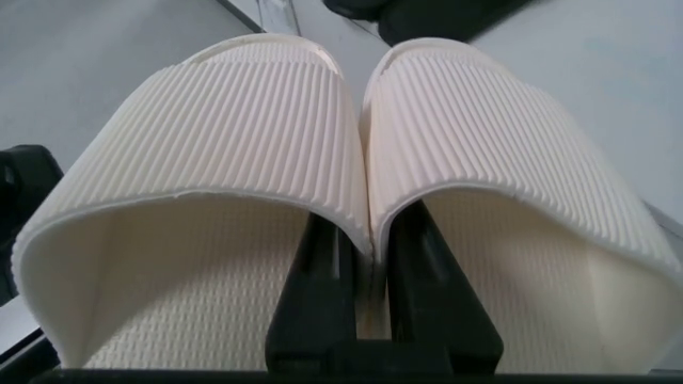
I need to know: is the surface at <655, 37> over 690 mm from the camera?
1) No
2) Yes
1)
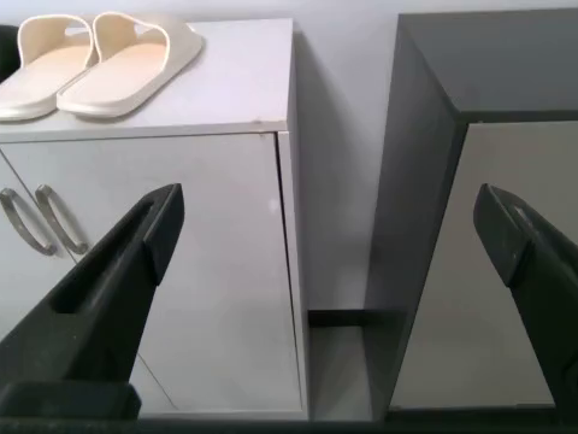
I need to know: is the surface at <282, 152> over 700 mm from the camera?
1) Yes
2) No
2)
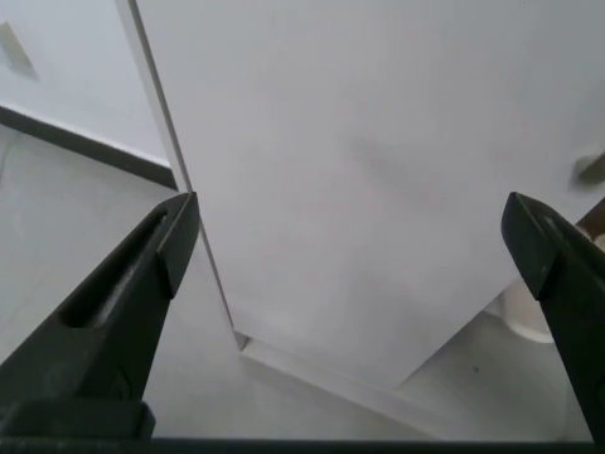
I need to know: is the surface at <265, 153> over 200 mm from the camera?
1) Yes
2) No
1)
